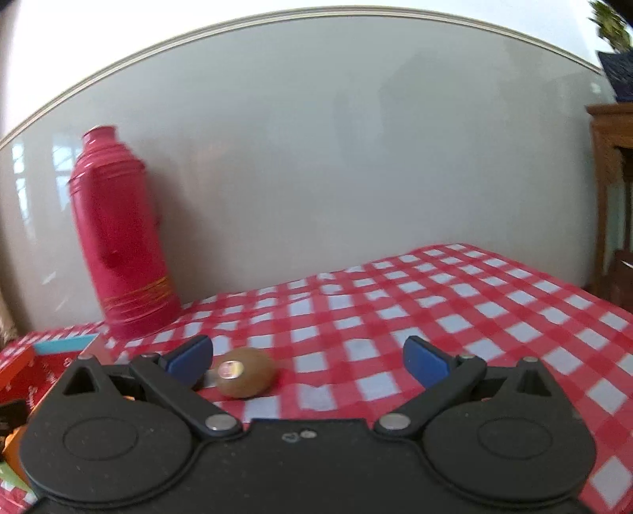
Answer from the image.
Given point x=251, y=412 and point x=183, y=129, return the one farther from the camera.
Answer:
Point x=183, y=129 lies farther out.
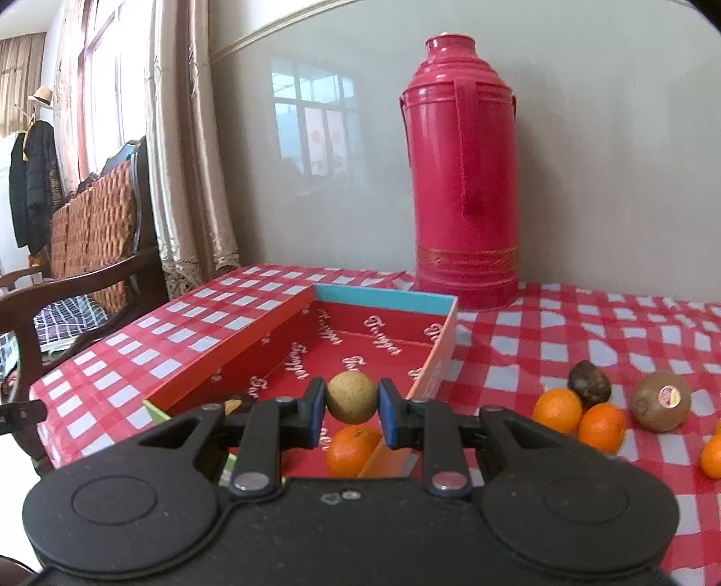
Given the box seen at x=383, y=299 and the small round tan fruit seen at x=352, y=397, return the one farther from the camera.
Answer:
The box lies farther out.
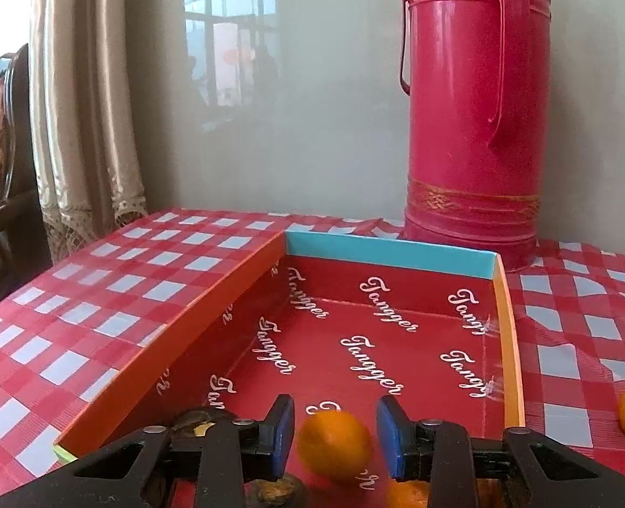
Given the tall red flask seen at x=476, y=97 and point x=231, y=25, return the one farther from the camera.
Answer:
Point x=231, y=25 lies farther out.
